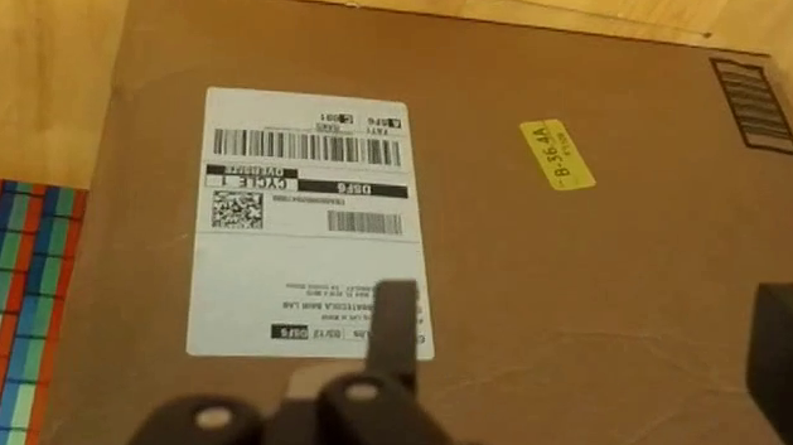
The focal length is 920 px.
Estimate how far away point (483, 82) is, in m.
0.520
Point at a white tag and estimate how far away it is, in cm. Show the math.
Pixel: (306, 173)
Edge pixels: (196, 221), (418, 225)
Size in the image = sqrt((418 - 196)^2 + (225 - 221)^2) = 222 px
Physical size ≈ 10.2 cm
Distance from the camera = focal length * physical size / size in the image = 920 * 10.2 / 222 = 42.3 cm
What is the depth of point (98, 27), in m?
0.545
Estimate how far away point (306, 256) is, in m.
0.413
